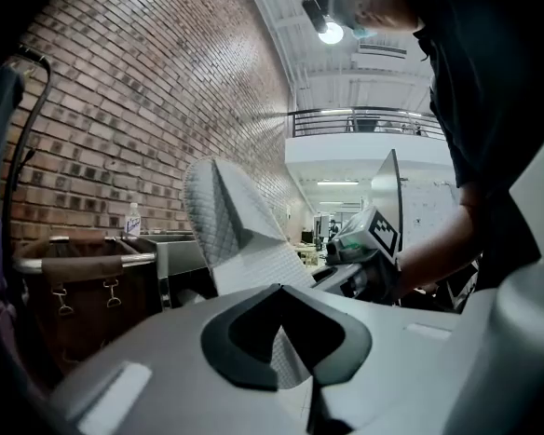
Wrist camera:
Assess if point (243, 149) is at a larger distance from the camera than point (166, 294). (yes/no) Yes
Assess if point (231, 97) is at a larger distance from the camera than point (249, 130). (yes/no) No
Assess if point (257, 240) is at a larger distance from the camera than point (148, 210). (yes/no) No
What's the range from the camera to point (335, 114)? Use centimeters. 276.9
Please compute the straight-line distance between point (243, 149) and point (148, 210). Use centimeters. 112.5
